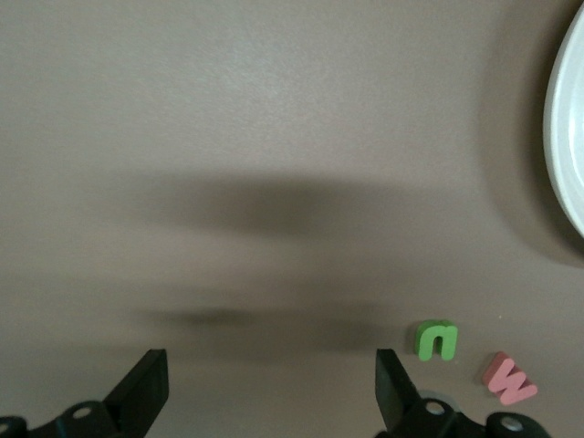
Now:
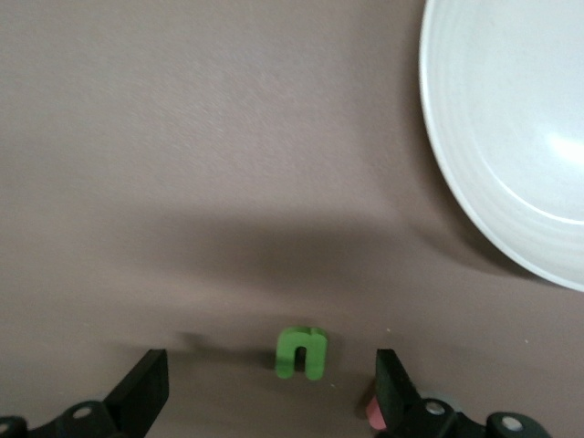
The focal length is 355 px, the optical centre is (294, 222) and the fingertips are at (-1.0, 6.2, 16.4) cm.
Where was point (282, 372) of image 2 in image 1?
[423, 356]
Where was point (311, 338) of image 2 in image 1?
[446, 329]
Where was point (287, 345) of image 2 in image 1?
[429, 336]
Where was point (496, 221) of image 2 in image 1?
out of view
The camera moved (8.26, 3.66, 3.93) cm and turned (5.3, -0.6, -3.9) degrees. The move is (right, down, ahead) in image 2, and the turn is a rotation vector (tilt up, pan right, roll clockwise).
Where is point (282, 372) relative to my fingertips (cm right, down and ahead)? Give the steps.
Same point in image 1: (423, 356)
Lens distortion: small
Without the rotation = (423, 356) rotated by (-5.3, 0.6, 3.9) degrees = (422, 405)
Disparity in x = 422 − 282 = 140 px
Pixels from centre = 422 − 294 = 128 px
Depth = (focal length × move right − pixels from centre × move ahead) ÷ disparity = (355 × 8.26 − 128 × 3.93) ÷ 140 = (2932.3 − 503.04) ÷ 140 = 2429.26 ÷ 140 = 17.4 cm
Right of the camera = (x − centre x) × depth ÷ focal length = (282 − 294) × 17.4 ÷ 355 = -0.6 cm
Down from the camera = (y − centre y) × depth ÷ focal length = (372 − 222) × 17.4 ÷ 355 = 7.4 cm
From the fingertips = (right, down, depth) − fingertips = (-0.6, 7.4, 17.4) − (-1.0, 6.2, 16.4) = (0.4, 1.2, 1.0) cm
Would closing now pinch that exact spot? maybe
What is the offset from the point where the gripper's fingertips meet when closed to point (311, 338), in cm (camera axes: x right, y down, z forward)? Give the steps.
Same point in image 1: (446, 329)
Lens distortion: small
Without the rotation = (446, 329) rotated by (-5.3, 0.6, 3.9) degrees = (447, 377)
Disparity in x = 447 − 311 = 136 px
Pixels from centre = 447 − 294 = 153 px
Depth = (focal length × move right − pixels from centre × move ahead) ÷ disparity = (355 × 8.26 − 153 × 3.93) ÷ 136 = (2932.3 − 601.29) ÷ 136 = 2331.01 ÷ 136 = 17.1 cm
Right of the camera = (x − centre x) × depth ÷ focal length = (311 − 294) × 17.1 ÷ 355 = 0.8 cm
Down from the camera = (y − centre y) × depth ÷ focal length = (338 − 222) × 17.1 ÷ 355 = 5.6 cm
From the fingertips = (right, down, depth) − fingertips = (0.8, 5.6, 17.1) − (-1.0, 6.2, 16.4) = (1.8, -0.6, 0.7) cm
Would closing now pinch that exact spot? maybe
